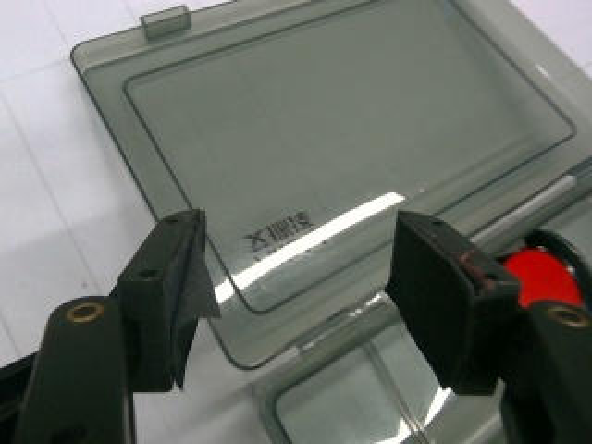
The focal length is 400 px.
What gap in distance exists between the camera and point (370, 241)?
171 millimetres

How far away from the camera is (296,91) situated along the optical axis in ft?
0.595

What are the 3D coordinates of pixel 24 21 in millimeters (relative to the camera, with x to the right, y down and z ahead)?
(-110, -82, 153)

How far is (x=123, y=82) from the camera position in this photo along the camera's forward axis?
0.518 ft

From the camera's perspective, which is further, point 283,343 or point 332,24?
point 332,24

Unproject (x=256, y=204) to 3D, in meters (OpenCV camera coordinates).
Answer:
(-0.016, -0.007, 0.161)

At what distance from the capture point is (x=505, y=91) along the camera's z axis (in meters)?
0.220

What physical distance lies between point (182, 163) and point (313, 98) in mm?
68

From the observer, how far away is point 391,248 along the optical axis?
173 millimetres

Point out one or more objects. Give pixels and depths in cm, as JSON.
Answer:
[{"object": "lid", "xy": [348, 139], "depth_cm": 18.2}]

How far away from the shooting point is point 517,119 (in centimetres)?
21.6

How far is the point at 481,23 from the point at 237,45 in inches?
5.54

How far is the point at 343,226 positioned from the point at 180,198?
67mm

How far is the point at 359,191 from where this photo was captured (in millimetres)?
176

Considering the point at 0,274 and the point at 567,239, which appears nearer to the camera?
the point at 0,274

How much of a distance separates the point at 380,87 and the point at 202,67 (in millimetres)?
84

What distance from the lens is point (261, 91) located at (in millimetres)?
176

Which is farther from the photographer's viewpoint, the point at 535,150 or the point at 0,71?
the point at 535,150
